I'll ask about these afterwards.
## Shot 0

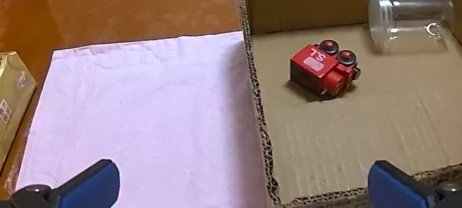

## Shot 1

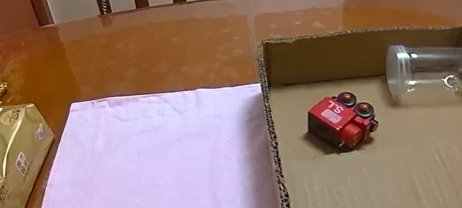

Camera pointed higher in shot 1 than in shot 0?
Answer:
yes
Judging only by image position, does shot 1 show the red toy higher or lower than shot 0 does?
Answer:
lower
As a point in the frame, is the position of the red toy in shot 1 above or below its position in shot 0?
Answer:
below
